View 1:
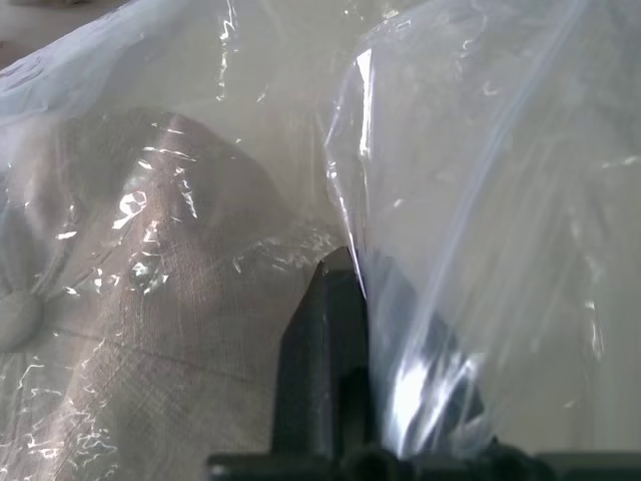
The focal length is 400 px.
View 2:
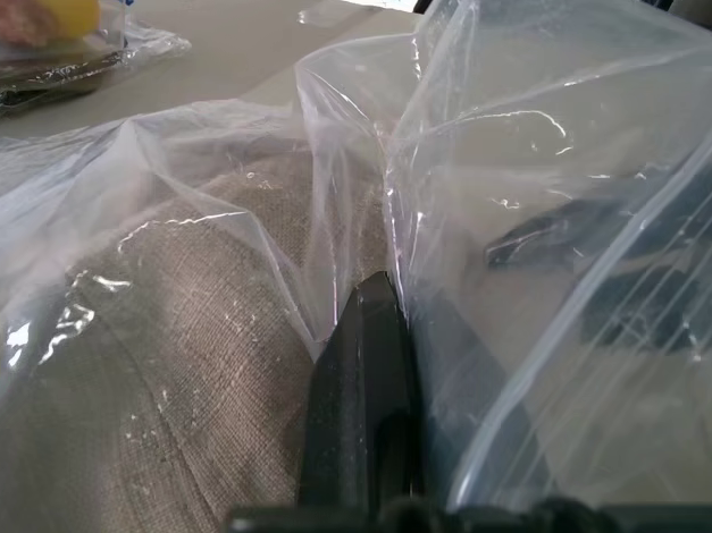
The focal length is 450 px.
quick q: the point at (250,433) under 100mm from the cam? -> yes
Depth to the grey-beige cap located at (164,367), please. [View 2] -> 88mm
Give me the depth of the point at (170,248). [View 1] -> 98mm
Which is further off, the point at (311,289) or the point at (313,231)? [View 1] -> the point at (313,231)
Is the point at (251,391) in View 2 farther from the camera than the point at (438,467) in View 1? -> yes
